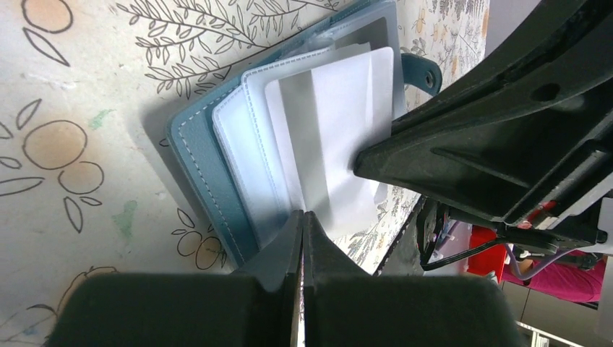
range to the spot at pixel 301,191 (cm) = 14
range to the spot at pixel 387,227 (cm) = 27
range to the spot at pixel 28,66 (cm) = 7
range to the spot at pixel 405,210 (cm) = 30
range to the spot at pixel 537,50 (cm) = 13
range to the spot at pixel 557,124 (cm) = 13
